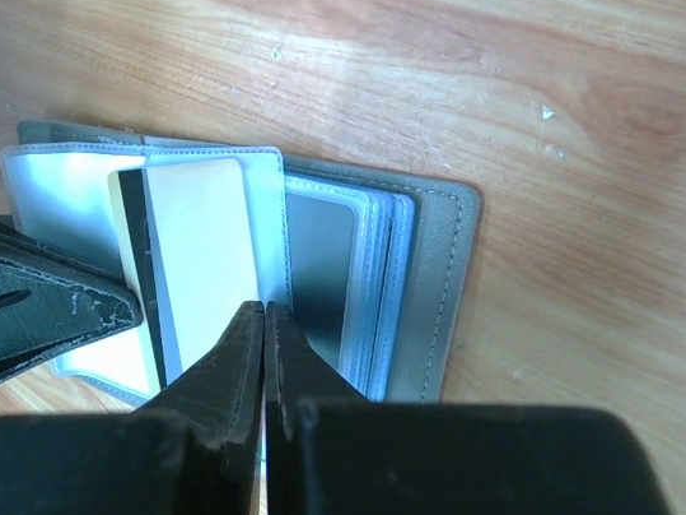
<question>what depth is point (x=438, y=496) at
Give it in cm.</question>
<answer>Maybe 3.2 cm.</answer>
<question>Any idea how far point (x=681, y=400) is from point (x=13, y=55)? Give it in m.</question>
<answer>Straight line: 0.232 m.</answer>
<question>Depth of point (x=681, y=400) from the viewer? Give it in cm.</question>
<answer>The depth is 12.6 cm.</answer>
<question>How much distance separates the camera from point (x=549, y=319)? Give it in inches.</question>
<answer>Around 5.2 in.</answer>
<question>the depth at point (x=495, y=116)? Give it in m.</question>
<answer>Close to 0.126 m.</answer>
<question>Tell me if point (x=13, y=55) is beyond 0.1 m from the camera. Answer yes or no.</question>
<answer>Yes</answer>
